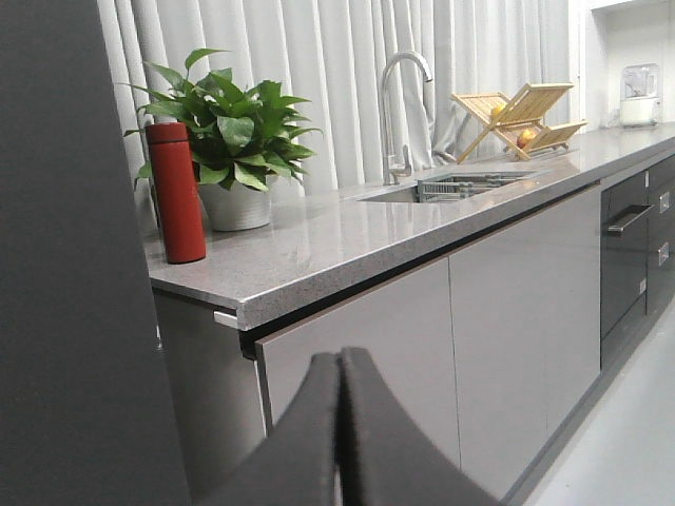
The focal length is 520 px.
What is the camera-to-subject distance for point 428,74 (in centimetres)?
165.6

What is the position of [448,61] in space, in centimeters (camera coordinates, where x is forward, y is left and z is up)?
(222.5, -48.8, 76.4)

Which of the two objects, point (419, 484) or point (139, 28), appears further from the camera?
point (139, 28)

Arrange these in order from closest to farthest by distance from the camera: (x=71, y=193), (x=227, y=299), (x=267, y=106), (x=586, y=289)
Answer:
(x=71, y=193) < (x=227, y=299) < (x=267, y=106) < (x=586, y=289)

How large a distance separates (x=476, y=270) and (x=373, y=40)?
3.556 ft

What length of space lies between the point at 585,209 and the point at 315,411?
1762 mm

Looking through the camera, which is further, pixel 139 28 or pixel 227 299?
pixel 139 28

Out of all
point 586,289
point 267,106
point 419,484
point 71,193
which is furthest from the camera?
point 586,289

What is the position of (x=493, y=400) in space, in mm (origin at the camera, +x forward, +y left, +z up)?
(1224, -372, -373)

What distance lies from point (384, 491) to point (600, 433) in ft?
6.381

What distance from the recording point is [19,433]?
39.3 centimetres

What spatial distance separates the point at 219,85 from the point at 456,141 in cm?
148.8

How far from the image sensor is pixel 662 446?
1.614 m

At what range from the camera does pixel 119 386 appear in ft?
1.458

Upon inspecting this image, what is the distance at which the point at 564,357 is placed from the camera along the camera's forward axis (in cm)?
158.8

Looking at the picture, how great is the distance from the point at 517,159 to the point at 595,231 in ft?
1.801

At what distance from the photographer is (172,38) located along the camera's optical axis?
1285 millimetres

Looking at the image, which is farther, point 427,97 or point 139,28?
point 427,97

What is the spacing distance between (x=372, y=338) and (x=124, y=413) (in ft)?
1.558

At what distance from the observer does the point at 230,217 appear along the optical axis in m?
1.145

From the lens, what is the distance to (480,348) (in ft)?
3.785

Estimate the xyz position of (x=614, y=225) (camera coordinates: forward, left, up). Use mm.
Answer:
(1909, -1021, 58)

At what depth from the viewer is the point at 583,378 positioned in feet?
5.737
